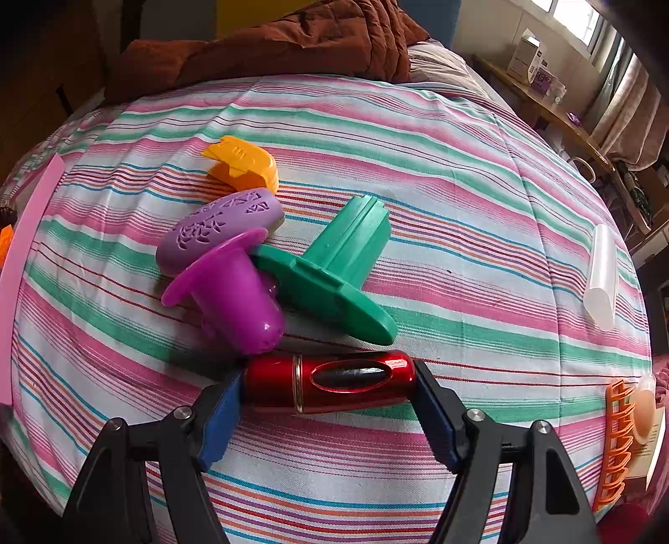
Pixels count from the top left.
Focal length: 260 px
Please report the distance between the lens and the spot at pixel (x=405, y=257).
14.8 cm.

Depth of the spot at pixel (x=259, y=209) from the viewer?
12.4 cm.

Please tell me the depth of the spot at pixel (x=535, y=204) as seen from the camera.
19.0 cm.

What's the length of the vector from the spot at pixel (x=259, y=209) to the spot at pixel (x=471, y=414)?
13.1 cm.

Check if the spot at pixel (x=471, y=414) is closer to camera than the spot at pixel (x=511, y=391).
Yes.

If I'm looking through this camera, how far away is the spot at pixel (x=323, y=505)?
8.8 cm.

I'd like the distance from the camera to the spot at pixel (x=140, y=387).
10.1 cm.

Measure the straight-line distance from the spot at pixel (x=140, y=387) to the spot at pixel (x=405, y=257).
16.7 cm.

